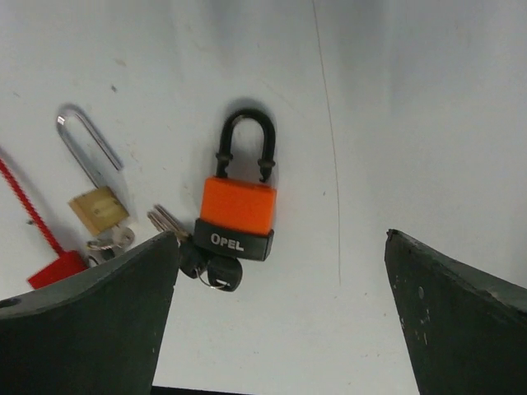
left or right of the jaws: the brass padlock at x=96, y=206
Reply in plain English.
Should be left.
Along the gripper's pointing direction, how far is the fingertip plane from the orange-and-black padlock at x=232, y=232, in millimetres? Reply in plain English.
Still 32 mm.
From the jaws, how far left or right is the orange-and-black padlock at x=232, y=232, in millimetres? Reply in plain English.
Around 28 mm left.
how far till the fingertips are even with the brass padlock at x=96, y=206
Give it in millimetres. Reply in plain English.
54 mm from the fingertips.
